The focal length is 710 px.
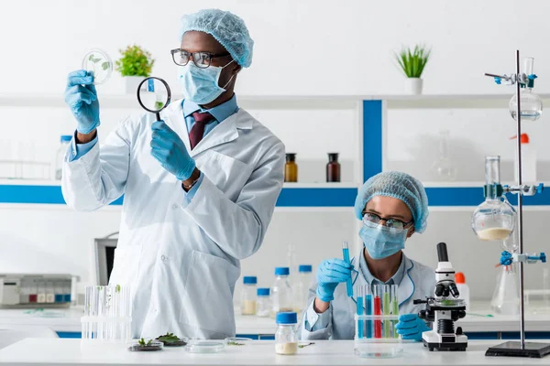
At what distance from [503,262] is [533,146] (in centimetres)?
205

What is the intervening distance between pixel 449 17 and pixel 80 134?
2.31 metres

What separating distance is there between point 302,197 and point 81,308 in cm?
114

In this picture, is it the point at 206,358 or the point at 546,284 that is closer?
the point at 206,358

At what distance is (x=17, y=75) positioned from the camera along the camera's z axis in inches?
141

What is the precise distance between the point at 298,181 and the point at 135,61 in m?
0.95

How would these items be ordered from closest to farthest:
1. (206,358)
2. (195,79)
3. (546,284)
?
(206,358), (195,79), (546,284)

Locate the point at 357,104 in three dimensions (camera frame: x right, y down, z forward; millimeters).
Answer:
(370, -354, 3189)

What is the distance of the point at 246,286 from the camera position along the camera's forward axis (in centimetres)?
337

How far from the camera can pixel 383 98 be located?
3.14m

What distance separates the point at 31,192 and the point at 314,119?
4.59ft

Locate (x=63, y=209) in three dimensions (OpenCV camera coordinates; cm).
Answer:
(-98, 12, 329)

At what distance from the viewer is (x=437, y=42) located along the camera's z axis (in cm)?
356

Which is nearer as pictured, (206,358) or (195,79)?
(206,358)

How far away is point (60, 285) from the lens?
3225 millimetres

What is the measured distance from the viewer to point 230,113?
2139 mm

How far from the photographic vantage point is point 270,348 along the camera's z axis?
166cm

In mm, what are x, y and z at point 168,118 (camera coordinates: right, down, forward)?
(-320, -194, 2119)

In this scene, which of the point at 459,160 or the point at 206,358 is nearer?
the point at 206,358

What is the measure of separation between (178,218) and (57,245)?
70.1 inches

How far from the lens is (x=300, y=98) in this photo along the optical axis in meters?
3.15

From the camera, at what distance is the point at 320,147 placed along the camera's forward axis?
354cm

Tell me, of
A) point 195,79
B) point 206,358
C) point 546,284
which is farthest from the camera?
point 546,284
